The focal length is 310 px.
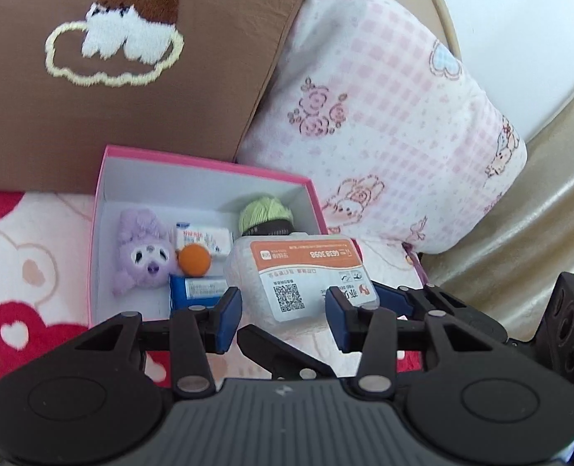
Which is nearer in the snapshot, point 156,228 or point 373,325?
point 373,325

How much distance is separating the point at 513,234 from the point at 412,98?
613 millimetres

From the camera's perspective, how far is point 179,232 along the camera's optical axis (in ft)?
1.280

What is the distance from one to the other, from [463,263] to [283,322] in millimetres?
892

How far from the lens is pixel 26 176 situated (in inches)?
11.07

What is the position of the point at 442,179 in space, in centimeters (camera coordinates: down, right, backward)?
(-9.9, 29.8, -53.2)

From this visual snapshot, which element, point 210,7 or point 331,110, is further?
point 331,110

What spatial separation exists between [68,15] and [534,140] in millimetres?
1080

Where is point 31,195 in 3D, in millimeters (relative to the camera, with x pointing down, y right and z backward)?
(-46, -343, -308)

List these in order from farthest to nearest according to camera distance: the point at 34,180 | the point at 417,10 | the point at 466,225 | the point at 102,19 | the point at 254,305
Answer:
the point at 466,225, the point at 417,10, the point at 34,180, the point at 102,19, the point at 254,305

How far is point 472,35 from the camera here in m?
0.451

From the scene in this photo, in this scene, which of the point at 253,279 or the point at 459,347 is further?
the point at 253,279

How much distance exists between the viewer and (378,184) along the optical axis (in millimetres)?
502

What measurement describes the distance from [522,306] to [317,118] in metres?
0.746

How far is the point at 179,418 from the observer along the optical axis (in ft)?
0.164

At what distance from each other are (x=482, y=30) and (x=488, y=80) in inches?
5.34

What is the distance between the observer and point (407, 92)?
37.4 centimetres

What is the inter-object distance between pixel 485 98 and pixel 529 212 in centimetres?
45.3

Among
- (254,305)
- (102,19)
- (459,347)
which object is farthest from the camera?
(102,19)

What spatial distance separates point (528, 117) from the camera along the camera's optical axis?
0.638 metres

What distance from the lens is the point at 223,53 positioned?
28.2 cm

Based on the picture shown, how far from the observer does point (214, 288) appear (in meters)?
0.371

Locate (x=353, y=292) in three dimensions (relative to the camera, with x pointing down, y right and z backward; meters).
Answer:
(0.034, 0.038, -0.173)
